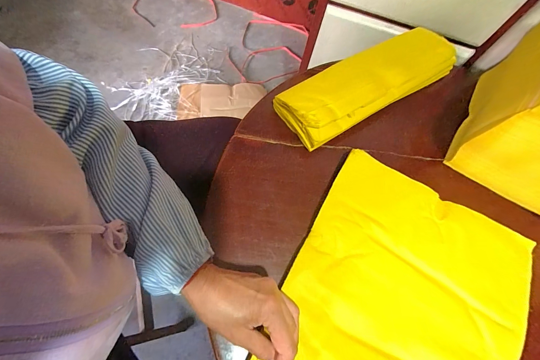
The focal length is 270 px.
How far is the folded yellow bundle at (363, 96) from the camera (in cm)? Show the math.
Opposite edges: (287, 126), (444, 38)
True size ≈ 32.8 cm
Apparent size = √((444 − 287)² + (126 − 38)²) = 180 px
Distance from the camera = focal length × true size ÷ apparent size = 270 × 32.8 ÷ 180 = 49.2 cm
